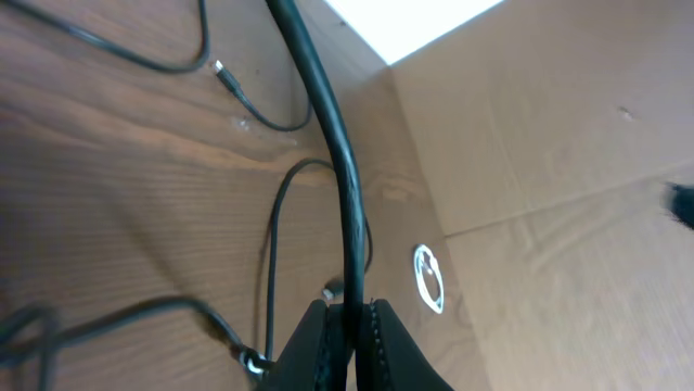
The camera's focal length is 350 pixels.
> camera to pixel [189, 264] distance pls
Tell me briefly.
Along the camera's viewing axis, pixel [189, 264] is 20.6 cm out.
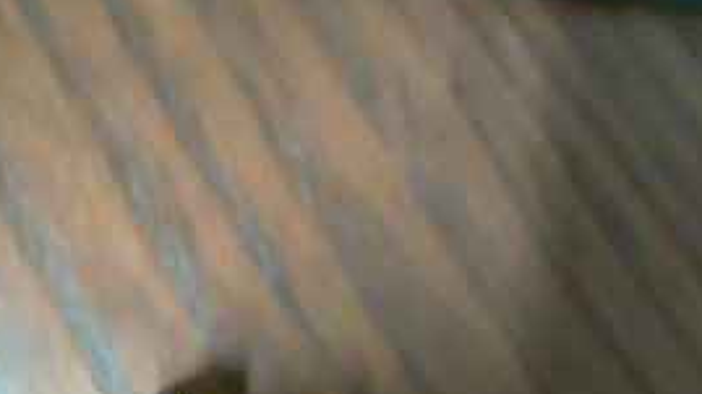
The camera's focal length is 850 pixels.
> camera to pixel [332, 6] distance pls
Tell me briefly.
Along the camera's viewing axis, pixel [332, 6] is 11.4 cm out.
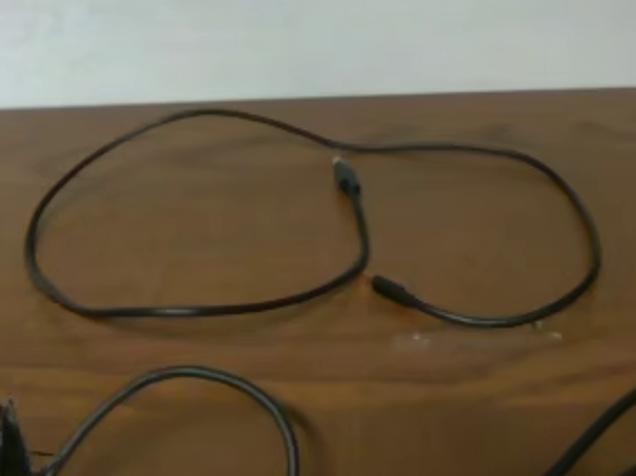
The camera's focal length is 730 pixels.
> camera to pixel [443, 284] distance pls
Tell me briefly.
Along the camera's viewing axis, pixel [443, 284] is 39.4 cm out.
